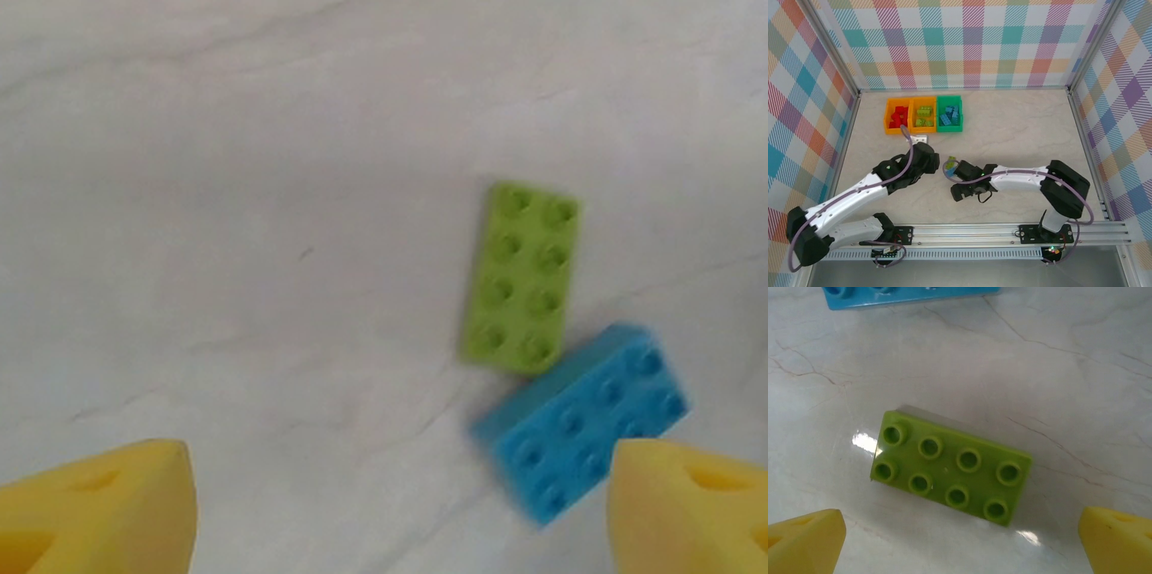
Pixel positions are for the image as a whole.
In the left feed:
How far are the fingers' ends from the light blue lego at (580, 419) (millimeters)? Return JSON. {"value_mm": 162}
